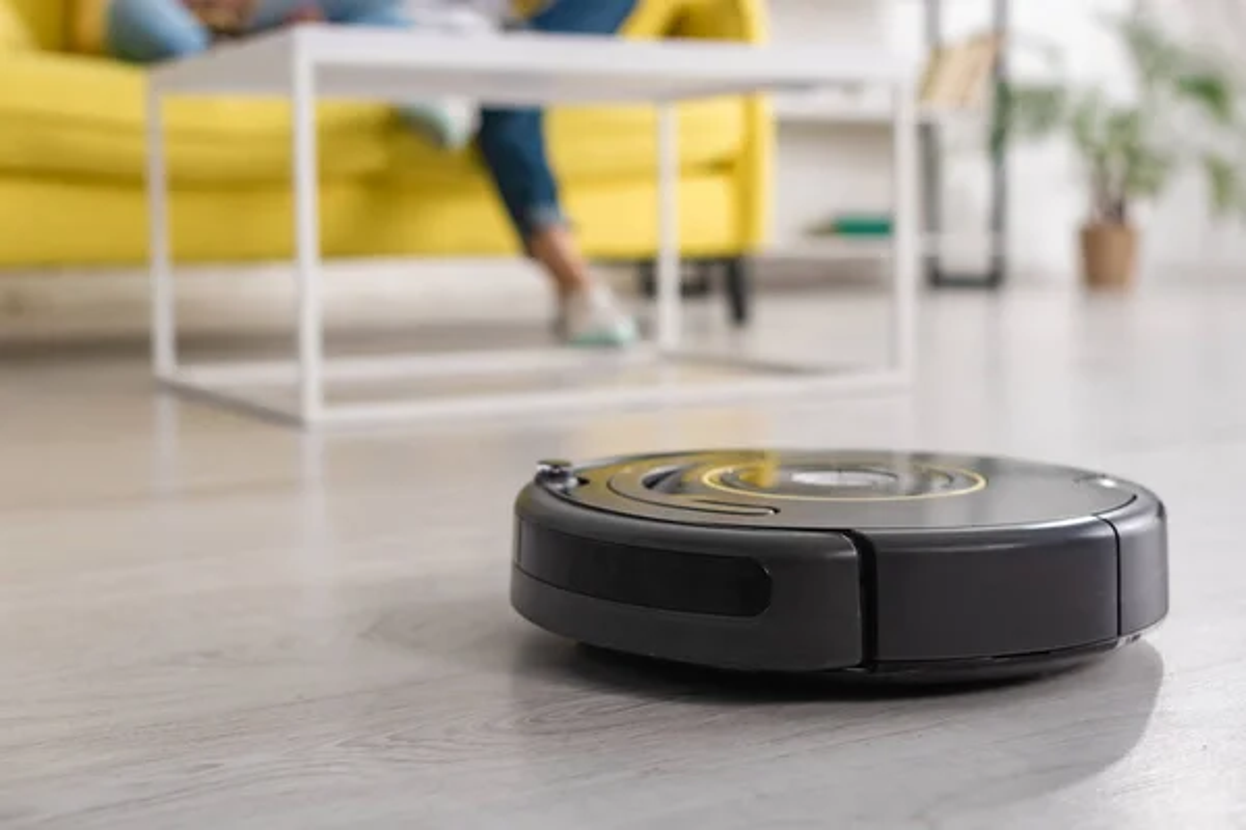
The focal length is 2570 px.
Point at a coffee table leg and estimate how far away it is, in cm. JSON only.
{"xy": [310, 241], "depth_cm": 278.7}
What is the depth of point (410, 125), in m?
3.647
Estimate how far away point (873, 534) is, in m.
1.671
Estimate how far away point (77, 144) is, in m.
3.491
